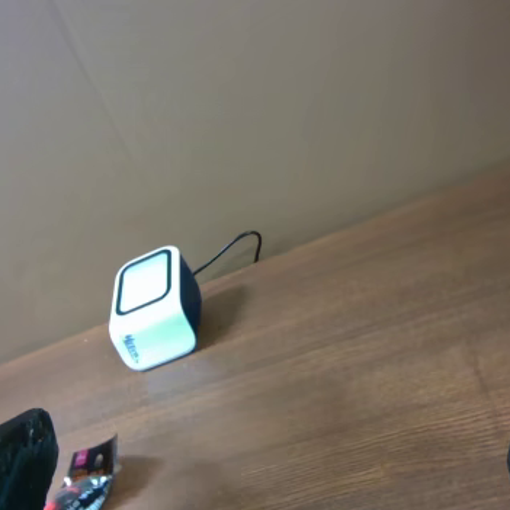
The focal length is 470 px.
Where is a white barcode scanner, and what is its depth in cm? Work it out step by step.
Pixel: (157, 291)
Edges: (109, 326), (199, 291)
Size in the image = √((199 - 109)² + (326 - 291)²) = 97 px
Actual size ≈ 10.9 cm
Distance = focal length · actual size / size in the image = 470 · 10.9 / 97 = 52.8 cm
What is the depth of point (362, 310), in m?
0.450
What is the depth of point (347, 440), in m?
0.322
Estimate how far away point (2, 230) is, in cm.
65.4
